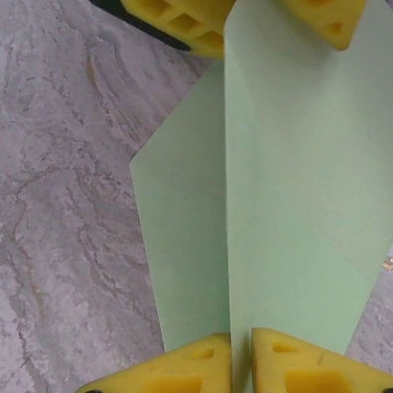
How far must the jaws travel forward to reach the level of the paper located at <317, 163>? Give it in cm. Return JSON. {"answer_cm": 6.1}
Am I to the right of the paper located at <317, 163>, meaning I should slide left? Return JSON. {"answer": false}
